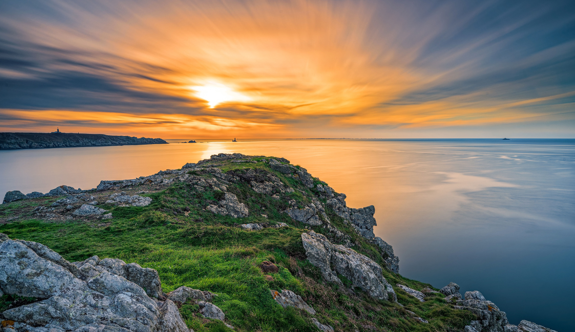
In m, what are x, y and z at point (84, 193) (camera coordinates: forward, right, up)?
(30.28, -29.41, -3.97)

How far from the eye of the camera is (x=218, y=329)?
337 inches

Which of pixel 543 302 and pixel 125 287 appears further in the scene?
pixel 543 302

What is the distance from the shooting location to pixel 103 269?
8406mm

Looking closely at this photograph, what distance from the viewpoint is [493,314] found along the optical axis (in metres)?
19.5

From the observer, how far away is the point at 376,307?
16.6m

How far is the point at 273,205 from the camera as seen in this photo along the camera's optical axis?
35250 millimetres

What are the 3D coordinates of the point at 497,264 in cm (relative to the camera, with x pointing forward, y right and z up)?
(4312, 4330, -2039)

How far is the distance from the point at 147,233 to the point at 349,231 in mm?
33335

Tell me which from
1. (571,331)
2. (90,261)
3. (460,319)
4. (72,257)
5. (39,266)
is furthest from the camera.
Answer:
(571,331)

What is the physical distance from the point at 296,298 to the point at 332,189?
4243cm

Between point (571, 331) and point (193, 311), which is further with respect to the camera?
point (571, 331)

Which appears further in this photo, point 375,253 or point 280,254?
point 375,253

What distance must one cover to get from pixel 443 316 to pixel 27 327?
26.9 metres

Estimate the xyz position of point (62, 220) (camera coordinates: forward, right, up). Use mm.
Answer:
(20125, -21722, -5230)

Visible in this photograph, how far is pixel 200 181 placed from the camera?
31.7m

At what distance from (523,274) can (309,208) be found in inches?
1740

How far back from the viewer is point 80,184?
72.6 metres

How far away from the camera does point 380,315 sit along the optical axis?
52.1 feet

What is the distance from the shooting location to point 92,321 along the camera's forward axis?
6.09 m

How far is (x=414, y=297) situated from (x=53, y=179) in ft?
385

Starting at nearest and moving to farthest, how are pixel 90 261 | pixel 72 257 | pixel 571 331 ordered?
pixel 90 261
pixel 72 257
pixel 571 331

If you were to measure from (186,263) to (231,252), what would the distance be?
324cm
